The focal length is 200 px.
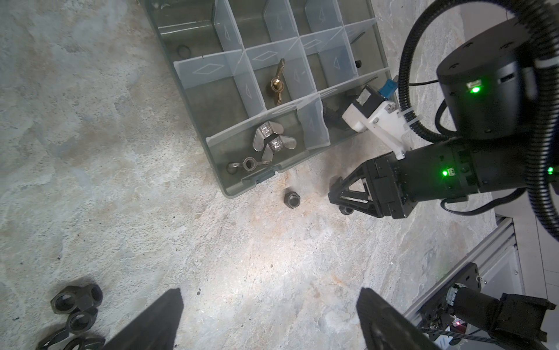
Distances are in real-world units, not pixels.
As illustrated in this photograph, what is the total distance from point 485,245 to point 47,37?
0.849 m

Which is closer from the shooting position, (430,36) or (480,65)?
(480,65)

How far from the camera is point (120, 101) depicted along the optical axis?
0.215 m

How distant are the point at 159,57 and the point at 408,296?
0.555m

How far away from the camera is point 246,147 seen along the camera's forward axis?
26.5 centimetres

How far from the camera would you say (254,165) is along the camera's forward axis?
255 mm

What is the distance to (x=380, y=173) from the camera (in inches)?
9.29

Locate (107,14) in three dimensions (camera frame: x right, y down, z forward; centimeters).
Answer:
(-17.4, -17.2, 21.0)

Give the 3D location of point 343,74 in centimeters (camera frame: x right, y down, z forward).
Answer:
(10.5, -14.9, 28.2)

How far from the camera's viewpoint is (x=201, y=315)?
245 millimetres

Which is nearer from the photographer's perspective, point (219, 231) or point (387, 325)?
point (387, 325)

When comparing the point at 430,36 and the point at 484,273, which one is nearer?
the point at 430,36

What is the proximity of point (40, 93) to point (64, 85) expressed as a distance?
2.1 centimetres

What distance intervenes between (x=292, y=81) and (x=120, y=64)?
20.3cm

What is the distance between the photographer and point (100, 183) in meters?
0.208

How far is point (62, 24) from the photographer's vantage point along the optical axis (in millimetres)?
197

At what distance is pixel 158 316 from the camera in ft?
0.240

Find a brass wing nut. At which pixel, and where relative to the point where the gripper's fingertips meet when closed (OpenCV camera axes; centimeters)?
(277, 85), offset (1.0, -18.3, 18.1)
